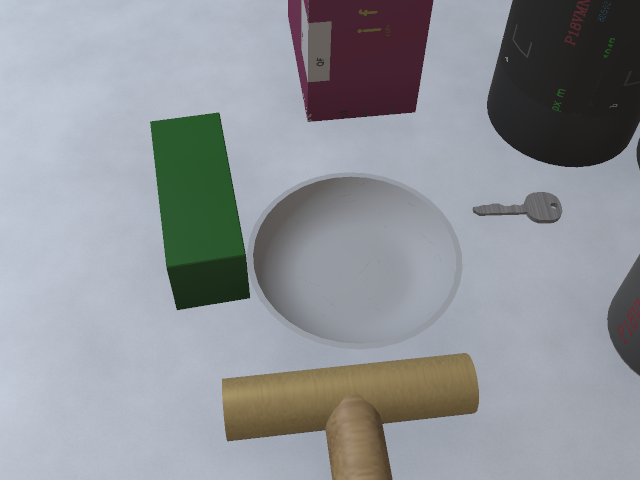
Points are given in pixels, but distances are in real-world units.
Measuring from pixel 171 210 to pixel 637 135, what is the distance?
0.278 m

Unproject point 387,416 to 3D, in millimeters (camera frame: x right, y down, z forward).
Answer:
(29, 76, 340)

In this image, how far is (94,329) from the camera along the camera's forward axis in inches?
15.03

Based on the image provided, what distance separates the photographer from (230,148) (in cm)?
45.3

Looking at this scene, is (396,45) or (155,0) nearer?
(396,45)

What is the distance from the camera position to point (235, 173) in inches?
17.41

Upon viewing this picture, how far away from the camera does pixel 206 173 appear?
15.42 inches

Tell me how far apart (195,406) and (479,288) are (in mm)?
153

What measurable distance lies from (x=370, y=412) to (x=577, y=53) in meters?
0.203

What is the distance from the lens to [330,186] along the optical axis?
41.5cm

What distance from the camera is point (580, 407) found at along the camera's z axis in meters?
0.362

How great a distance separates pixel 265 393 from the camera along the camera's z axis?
1.099 feet

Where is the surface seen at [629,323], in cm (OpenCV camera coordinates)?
(14.1, 3.8, 35.9)

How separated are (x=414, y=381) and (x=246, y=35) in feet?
0.900

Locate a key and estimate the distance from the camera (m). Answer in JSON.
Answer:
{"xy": [530, 208], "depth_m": 0.427}

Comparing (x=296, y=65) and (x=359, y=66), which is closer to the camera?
(x=359, y=66)

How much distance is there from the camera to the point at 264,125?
1.524ft

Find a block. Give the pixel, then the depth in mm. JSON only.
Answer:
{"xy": [198, 212], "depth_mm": 377}

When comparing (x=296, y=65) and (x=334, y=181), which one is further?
(x=296, y=65)
